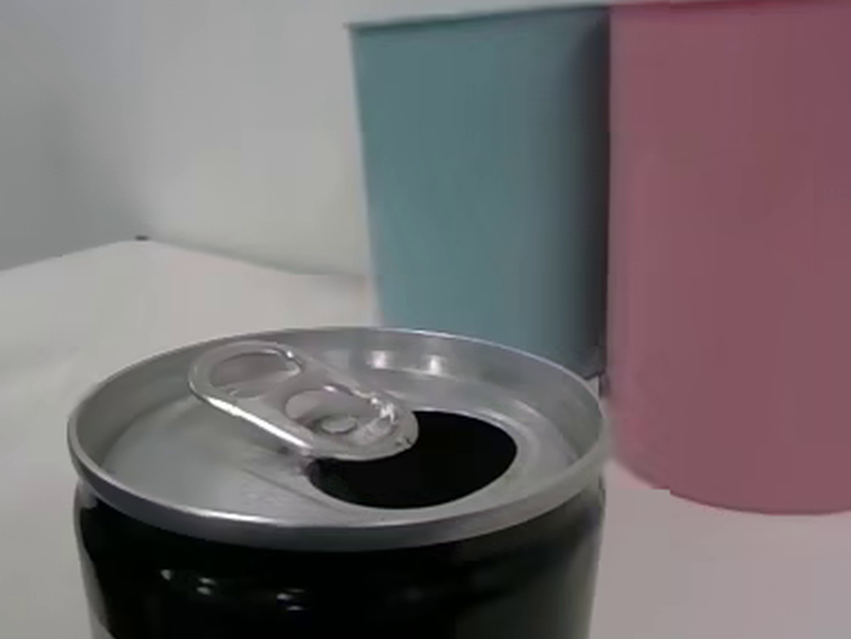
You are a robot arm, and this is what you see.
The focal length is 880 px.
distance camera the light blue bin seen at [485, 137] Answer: 44.4 cm
